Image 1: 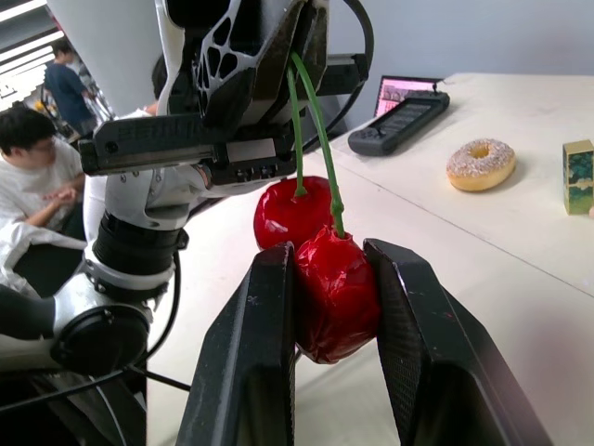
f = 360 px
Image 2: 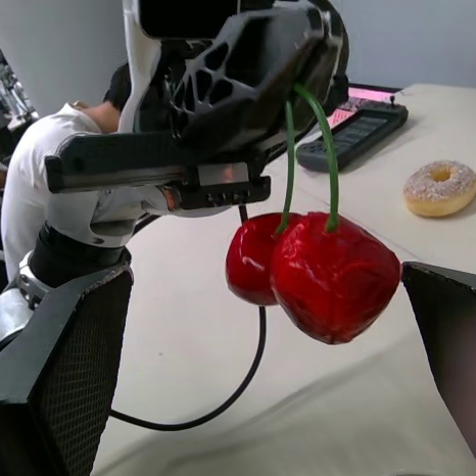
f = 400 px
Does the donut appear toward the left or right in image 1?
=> right
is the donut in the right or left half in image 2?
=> right
